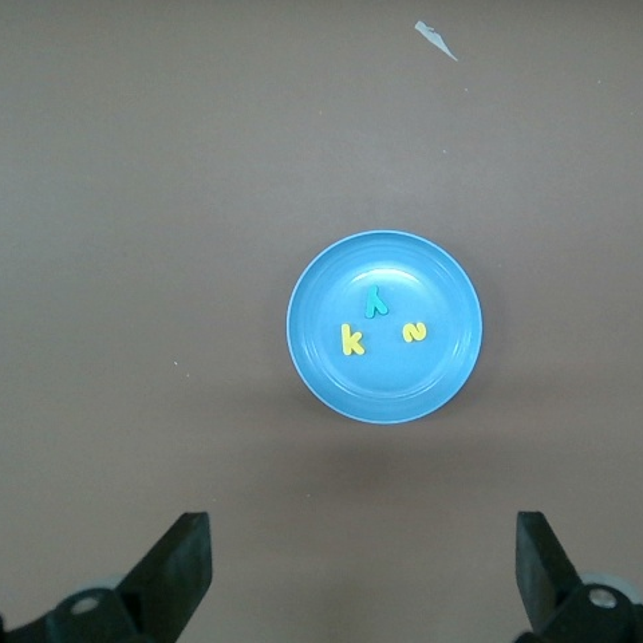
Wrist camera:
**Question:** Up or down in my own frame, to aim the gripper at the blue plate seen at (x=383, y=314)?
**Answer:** Up.

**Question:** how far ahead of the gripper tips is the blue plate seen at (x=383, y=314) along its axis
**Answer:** About 38.2 centimetres.

